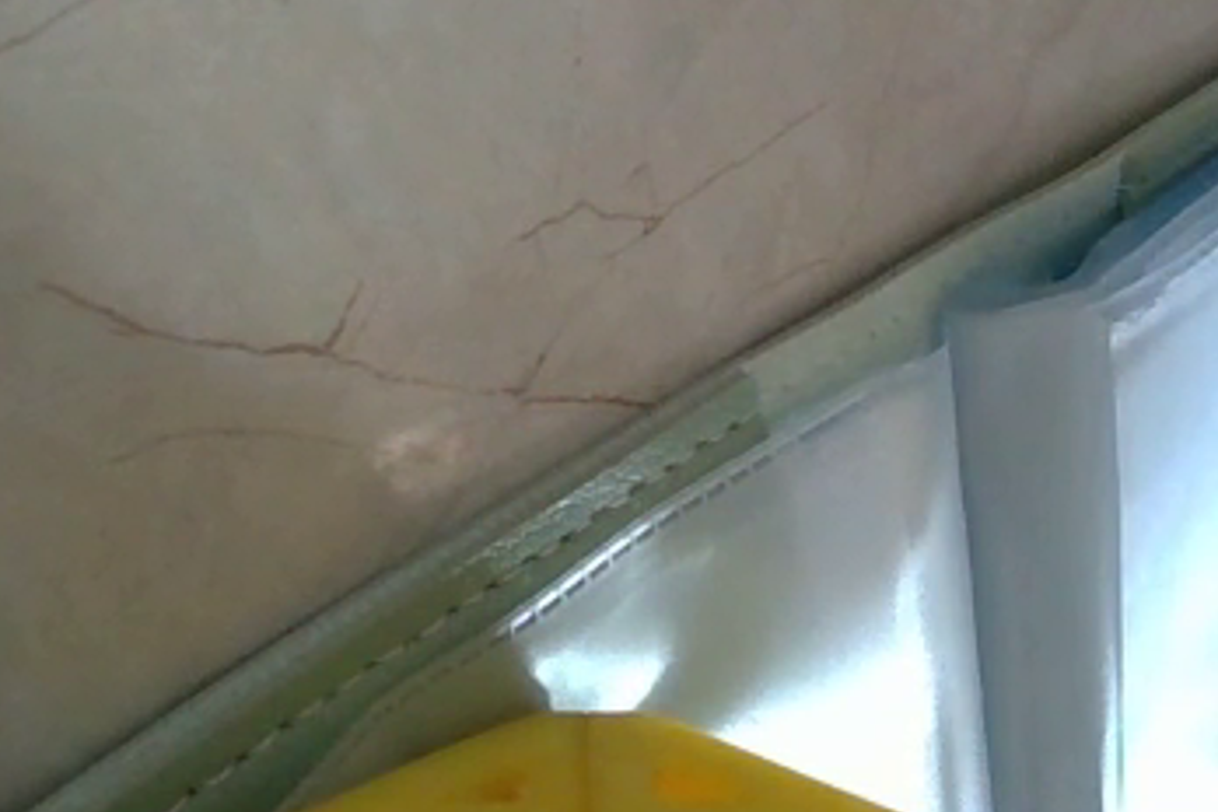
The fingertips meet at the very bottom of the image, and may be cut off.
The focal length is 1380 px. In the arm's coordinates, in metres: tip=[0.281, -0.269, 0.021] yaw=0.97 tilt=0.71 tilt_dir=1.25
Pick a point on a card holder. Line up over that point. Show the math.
Card holder: pixel (1153, 439)
Going straight down, the gripper lands at: (540, 753)
Gap right in the image ≈ 0.052 m
Gap up in the image ≈ 0.015 m
Image right, in the arm's axes = (cos(yaw), sin(yaw)) = (cos(0.97), sin(0.97)) = (0.565, 0.825)
Image up, in the arm's axes = (-sin(yaw), cos(yaw)) = (-0.825, 0.565)
Move = gap right × image right + gap up × image up = 0.052 × (0.565, 0.825) + 0.015 × (-0.825, 0.565) = (0.017, 0.051) m
Target = tip + move = (0.281, -0.269) + (0.017, 0.051) = (0.298, -0.218) m
Distance to move = √(0.017² + 0.051²) = 0.054 m
Already lined up (within 0.02 m)? 0.054 ≥ 0.02, so no
